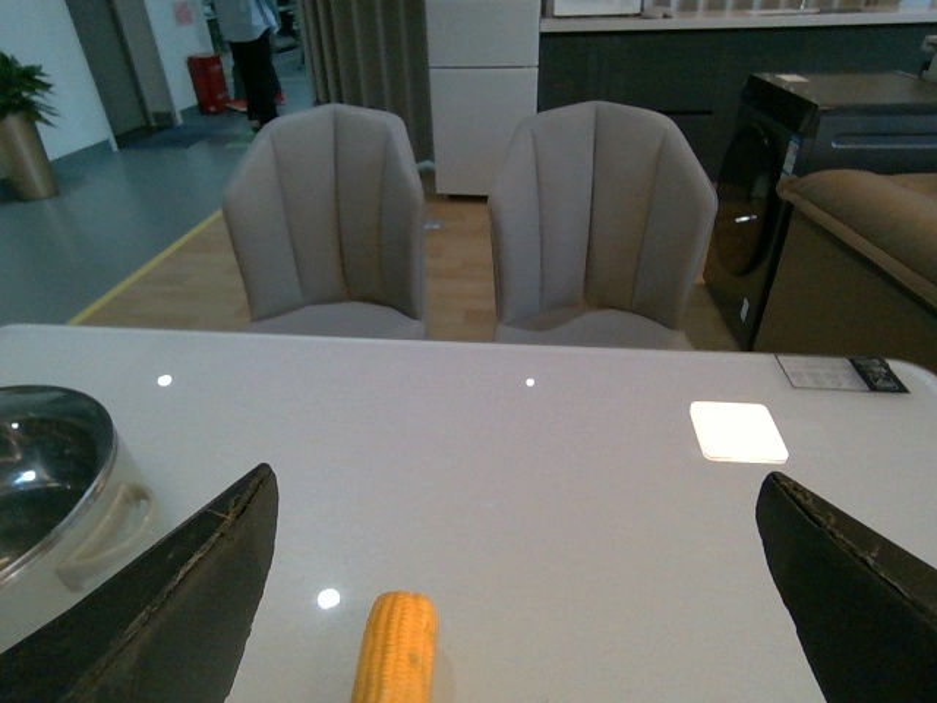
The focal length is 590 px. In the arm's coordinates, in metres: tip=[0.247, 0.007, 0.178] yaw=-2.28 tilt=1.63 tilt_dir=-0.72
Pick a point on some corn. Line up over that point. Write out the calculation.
Corn: at (398, 645)
Where the gripper would land: below the image
Gap right in the image ≈ -0.062 m
Gap up in the image ≈ 0.177 m
Image right, in the arm's axes = (cos(yaw), sin(yaw)) = (cos(-2.28), sin(-2.28)) = (-0.651, -0.759)
Image up, in the arm's axes = (-sin(yaw), cos(yaw)) = (0.759, -0.651)
Move = gap right × image right + gap up × image up = -0.062 × (-0.651, -0.759) + 0.177 × (0.759, -0.651) = (0.175, -0.068) m
New position = tip + move = (0.247, 0.007) + (0.175, -0.068) = (0.422, -0.061) m
Length of the move = √(0.175² + (-0.068)²) = 0.188 m
Lined up before moving (within 0.02 m)? 0.188 ≥ 0.02, so no
